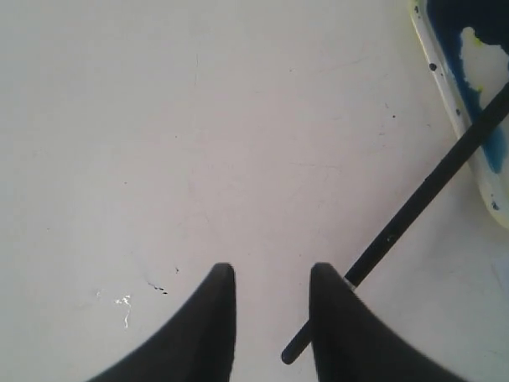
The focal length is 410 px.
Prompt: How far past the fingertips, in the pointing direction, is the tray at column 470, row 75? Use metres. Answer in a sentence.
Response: The axial distance from the jaws to the tray at column 470, row 75 is 0.191 m.

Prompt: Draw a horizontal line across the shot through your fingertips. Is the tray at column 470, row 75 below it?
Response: No.

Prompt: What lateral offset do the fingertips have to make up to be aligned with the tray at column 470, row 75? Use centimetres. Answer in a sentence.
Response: The side-to-side move that centers the gripper on the tray at column 470, row 75 is 13.7 cm right.

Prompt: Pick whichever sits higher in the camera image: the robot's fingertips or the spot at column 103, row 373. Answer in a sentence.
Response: In the camera image, the robot's fingertips appear higher than the spot at column 103, row 373.

